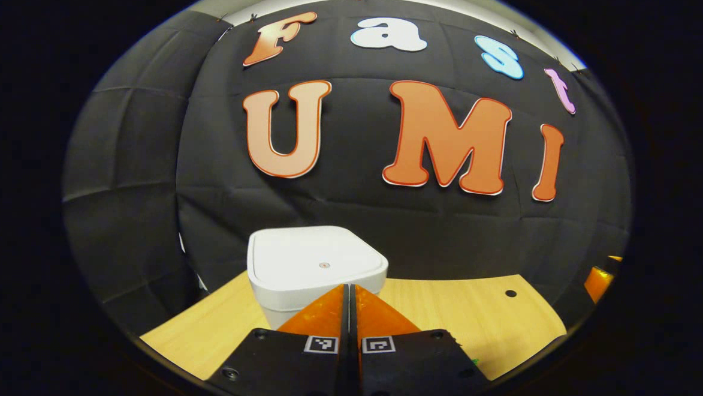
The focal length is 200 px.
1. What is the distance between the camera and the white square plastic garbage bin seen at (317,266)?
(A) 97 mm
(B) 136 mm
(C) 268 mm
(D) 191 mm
C
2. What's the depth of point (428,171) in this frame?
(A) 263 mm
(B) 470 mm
B
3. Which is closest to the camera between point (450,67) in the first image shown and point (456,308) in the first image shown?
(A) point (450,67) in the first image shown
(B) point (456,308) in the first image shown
A
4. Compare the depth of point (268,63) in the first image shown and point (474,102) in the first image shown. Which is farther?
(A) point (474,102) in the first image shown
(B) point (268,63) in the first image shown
B
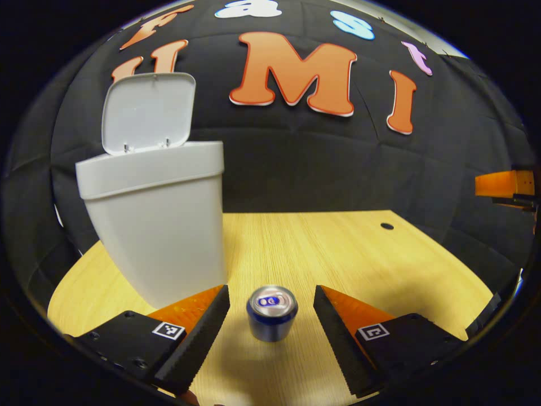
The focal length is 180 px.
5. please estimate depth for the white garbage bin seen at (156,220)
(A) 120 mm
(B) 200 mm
B
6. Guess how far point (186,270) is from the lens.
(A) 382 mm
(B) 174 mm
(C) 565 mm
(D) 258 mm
D
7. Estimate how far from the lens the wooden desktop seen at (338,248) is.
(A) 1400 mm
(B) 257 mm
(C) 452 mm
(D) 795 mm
C
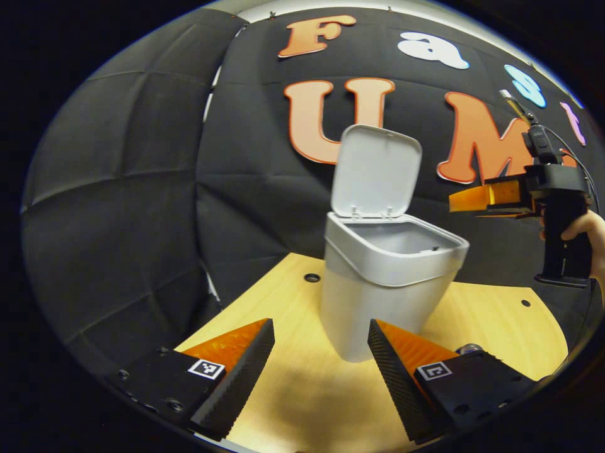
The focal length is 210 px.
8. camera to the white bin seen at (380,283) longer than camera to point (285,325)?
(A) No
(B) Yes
A
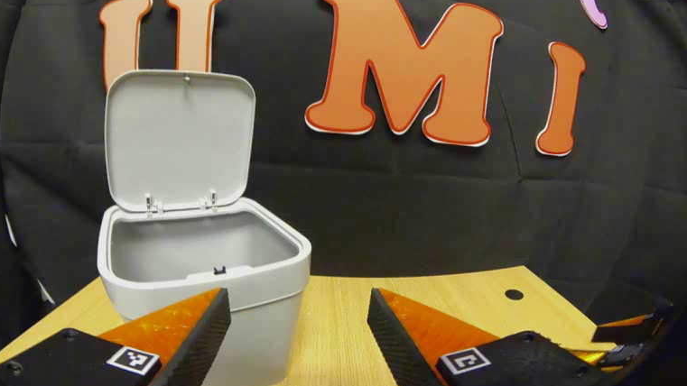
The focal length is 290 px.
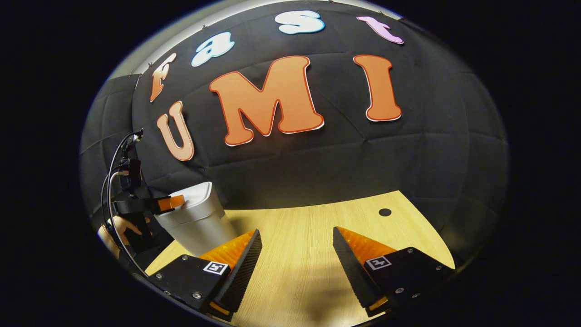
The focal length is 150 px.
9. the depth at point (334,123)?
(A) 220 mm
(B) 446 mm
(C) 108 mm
B
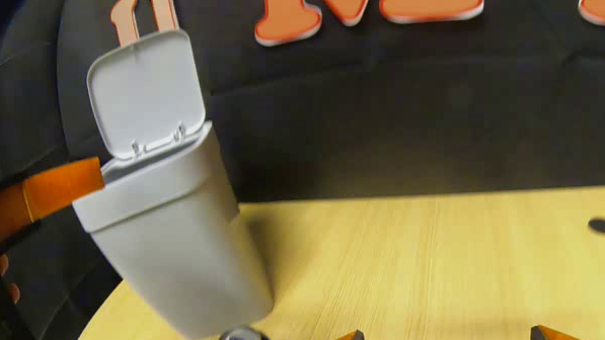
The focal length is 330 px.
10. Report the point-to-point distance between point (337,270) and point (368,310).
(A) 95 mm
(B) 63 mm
A
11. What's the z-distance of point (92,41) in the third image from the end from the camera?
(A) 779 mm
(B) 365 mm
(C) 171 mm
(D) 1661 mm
B
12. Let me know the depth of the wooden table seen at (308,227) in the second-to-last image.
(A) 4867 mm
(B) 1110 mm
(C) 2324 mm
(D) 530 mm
D
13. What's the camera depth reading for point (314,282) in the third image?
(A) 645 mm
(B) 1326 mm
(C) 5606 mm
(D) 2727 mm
A
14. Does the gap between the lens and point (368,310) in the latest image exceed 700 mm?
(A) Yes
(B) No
B
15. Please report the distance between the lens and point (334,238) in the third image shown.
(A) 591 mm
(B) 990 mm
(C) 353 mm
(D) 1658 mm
C
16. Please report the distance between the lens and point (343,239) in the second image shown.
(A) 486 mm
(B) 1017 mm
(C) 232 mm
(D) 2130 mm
A
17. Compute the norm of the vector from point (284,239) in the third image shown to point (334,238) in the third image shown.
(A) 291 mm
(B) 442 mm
B
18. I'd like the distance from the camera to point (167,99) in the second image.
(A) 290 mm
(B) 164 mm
A
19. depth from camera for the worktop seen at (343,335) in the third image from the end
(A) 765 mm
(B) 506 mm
B
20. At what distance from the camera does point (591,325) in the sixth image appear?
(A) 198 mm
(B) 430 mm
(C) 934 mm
A
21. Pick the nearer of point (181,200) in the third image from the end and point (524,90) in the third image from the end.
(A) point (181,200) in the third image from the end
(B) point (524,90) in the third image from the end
A
